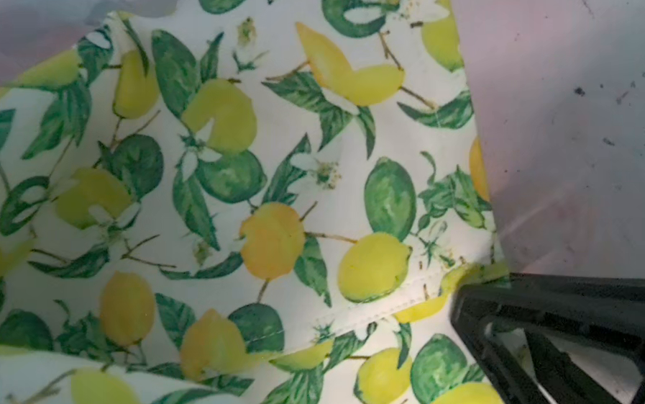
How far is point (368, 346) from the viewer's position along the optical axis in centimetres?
15.5

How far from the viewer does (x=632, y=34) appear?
178 millimetres

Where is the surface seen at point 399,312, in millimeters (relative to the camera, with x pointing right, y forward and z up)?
(26, 155, -35)

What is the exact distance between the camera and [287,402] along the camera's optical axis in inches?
6.12

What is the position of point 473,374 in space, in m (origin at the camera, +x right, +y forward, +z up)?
(0.051, 0.153, -0.055)

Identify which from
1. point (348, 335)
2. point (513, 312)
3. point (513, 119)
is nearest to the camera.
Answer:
point (513, 312)

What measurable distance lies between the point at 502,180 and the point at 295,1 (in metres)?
0.09

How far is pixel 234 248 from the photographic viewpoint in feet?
0.52

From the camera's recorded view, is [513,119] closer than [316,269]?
No

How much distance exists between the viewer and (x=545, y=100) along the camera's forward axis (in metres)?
0.18

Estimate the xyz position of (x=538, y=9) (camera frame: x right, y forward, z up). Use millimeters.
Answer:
(78, 180, 62)

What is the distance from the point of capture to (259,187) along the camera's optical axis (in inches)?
6.28

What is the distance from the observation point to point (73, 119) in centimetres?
15.5

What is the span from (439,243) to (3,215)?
12.7cm

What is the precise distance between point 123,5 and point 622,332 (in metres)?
0.18

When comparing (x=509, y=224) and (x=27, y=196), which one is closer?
(x=27, y=196)

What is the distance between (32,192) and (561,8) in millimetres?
183

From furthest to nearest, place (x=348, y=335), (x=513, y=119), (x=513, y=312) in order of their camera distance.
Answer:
(x=513, y=119), (x=348, y=335), (x=513, y=312)

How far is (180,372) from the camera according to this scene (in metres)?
0.16

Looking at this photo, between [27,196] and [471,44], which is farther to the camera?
[471,44]

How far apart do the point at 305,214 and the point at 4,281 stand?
0.298 ft

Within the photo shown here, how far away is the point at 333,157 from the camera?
15.8 cm

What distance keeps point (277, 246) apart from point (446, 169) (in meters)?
0.06
